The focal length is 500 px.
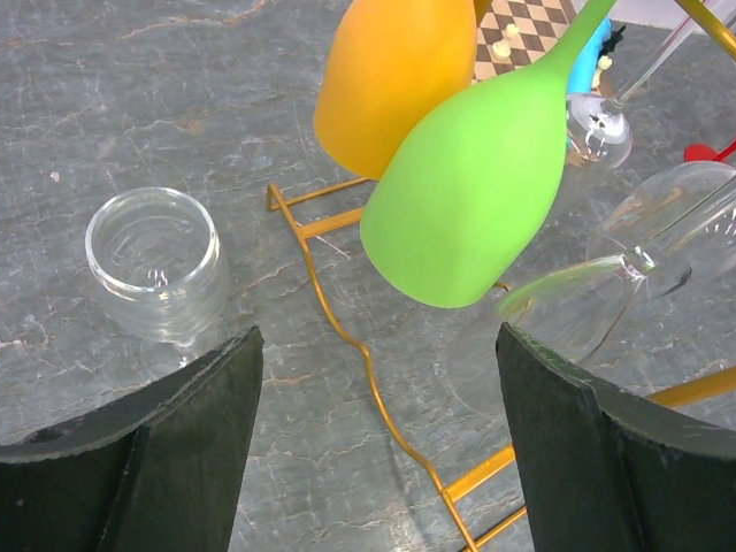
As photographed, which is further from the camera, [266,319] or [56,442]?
[266,319]

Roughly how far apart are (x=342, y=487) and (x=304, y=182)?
0.281 metres

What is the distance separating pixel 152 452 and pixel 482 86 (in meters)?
0.181

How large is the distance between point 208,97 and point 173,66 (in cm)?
5.1

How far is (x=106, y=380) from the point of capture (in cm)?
37.8

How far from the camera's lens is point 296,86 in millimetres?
544

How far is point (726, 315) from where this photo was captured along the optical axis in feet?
1.814

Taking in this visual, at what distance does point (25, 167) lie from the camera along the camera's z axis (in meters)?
0.434

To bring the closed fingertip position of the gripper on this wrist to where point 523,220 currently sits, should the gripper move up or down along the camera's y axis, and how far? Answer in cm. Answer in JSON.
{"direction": "up", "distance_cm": 4.3}

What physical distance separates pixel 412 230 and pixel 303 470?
0.240m

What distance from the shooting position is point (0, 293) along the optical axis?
0.387m

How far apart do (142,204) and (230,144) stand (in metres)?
0.257

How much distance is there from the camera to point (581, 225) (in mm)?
557

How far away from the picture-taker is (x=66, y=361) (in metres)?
0.377

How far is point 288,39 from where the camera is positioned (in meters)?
0.572

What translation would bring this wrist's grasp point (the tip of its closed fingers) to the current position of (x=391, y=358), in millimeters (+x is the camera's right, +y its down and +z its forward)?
(17, 53, 288)

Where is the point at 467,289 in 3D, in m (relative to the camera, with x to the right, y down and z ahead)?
(0.049, 0.006, 0.243)

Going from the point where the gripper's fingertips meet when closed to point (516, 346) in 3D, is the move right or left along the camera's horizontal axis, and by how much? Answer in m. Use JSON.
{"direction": "right", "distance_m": 0.035}

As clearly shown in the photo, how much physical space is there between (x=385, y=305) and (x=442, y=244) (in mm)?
239

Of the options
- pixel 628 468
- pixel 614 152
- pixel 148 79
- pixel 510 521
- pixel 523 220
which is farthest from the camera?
pixel 148 79

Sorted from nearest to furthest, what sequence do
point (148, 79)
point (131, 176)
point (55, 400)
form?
1. point (55, 400)
2. point (131, 176)
3. point (148, 79)

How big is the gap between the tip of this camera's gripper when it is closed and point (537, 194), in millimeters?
105

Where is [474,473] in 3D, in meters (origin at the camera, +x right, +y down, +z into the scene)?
(0.078, 0.144, 0.360)

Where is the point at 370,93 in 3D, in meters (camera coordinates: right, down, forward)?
(0.002, -0.090, 0.247)

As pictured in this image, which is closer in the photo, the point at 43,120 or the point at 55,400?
the point at 55,400

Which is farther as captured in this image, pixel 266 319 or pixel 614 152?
pixel 266 319

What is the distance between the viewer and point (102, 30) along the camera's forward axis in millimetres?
515
